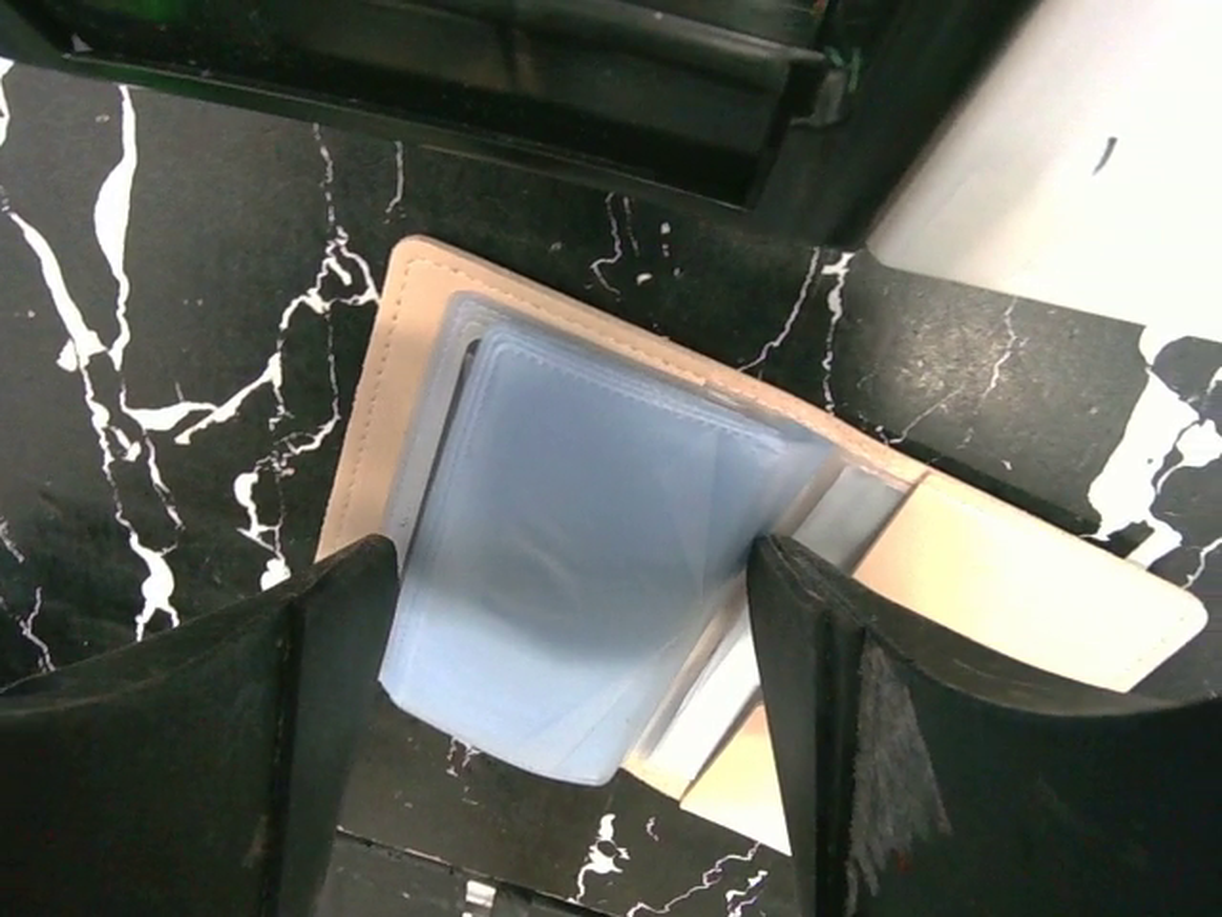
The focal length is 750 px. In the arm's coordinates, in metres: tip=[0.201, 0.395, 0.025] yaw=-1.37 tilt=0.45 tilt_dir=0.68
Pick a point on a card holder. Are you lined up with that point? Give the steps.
Card holder: pixel (600, 497)
Going straight down, the gripper lands at: (571, 550)
Gap right in the picture: about 0.007 m
Gap up in the picture: about 0.015 m
Picture right, in the arm's axes = (cos(yaw), sin(yaw)) = (cos(-1.37), sin(-1.37)) = (0.199, -0.980)
Picture up, in the arm's axes = (-sin(yaw), cos(yaw)) = (0.980, 0.199)
Move = gap right * picture right + gap up * picture up = 0.007 * (0.199, -0.980) + 0.015 * (0.980, 0.199) = (0.016, -0.004) m
New position = tip + move = (0.201, 0.395) + (0.016, -0.004) = (0.217, 0.391) m
Distance to move = sqrt(0.016^2 + (-0.004)^2) = 0.016 m
Lined up (within 0.02 m)? 0.016 < 0.02, so yes
